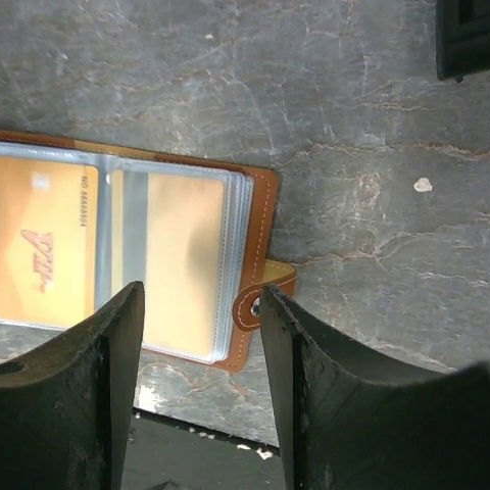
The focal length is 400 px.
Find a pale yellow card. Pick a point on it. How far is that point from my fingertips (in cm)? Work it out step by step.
Where the fingertips would meet: at (200, 293), depth ~ 14.9 cm
Pale yellow card: at (41, 201), depth ~ 19.4 cm
Ahead = object depth - fingertip depth = 19.4 - 14.9 = 4.5 cm
Right of the fingertips ~ -7.8 cm
Down from the fingertips ~ -3.9 cm
Distance = sqrt(ahead**2 + right**2 + down**2) = sqrt(4.5**2 + (-7.8)**2 + (-3.9)**2) = 9.8 cm
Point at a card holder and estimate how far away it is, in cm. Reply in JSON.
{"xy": [137, 181], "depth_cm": 18.4}
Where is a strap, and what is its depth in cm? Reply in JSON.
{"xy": [282, 275], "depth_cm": 18.8}
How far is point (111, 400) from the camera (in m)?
0.10
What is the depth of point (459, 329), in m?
0.18
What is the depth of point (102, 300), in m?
0.21
